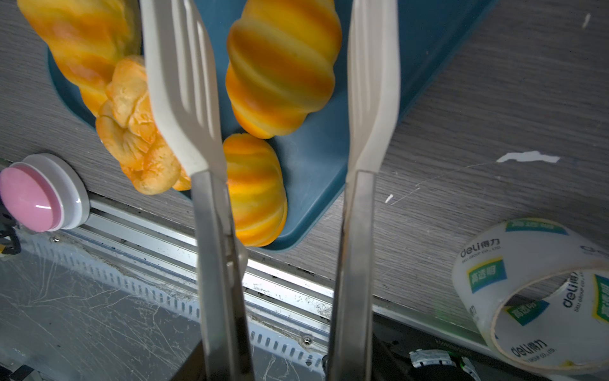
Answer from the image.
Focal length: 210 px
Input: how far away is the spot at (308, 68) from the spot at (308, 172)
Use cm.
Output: About 8 centimeters
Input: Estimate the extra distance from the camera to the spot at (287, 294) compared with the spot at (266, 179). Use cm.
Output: About 8 centimeters
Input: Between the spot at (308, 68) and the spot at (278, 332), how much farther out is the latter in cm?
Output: About 14 centimeters
